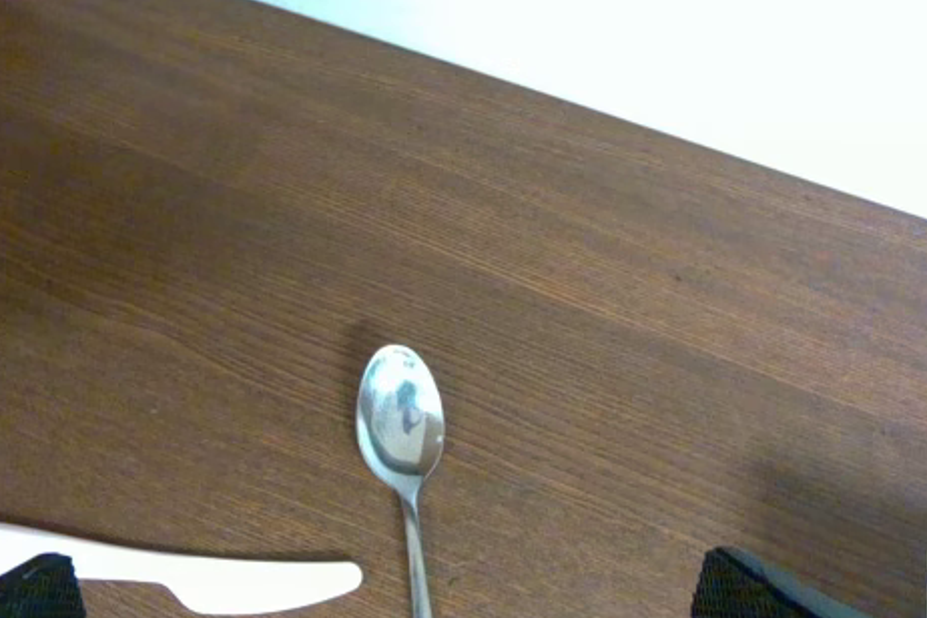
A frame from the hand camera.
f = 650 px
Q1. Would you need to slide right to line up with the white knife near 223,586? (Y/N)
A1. N.

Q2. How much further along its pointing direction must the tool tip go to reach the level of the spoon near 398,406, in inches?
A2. 7.3 in.

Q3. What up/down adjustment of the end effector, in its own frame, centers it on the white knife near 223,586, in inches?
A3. 5.4 in down.

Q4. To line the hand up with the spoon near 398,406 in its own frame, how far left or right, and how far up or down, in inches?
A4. 0.1 in right, then 3.1 in down.

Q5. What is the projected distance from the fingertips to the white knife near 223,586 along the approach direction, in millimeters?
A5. 134 mm.

